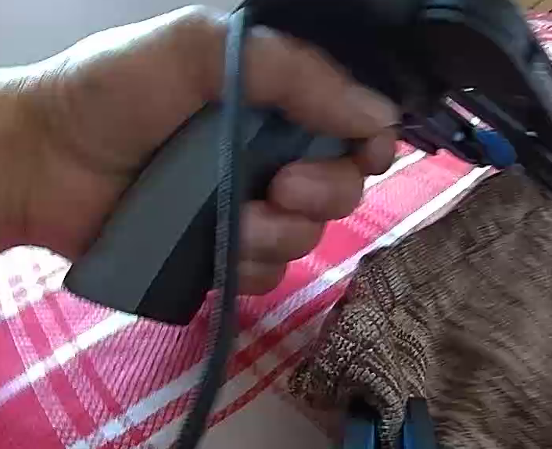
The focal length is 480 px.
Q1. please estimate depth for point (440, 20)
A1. 114 mm.

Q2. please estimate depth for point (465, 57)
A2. 124 mm.

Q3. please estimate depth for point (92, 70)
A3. 121 mm.

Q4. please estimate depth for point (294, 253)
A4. 149 mm.

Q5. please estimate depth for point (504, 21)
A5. 113 mm.

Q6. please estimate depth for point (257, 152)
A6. 136 mm.

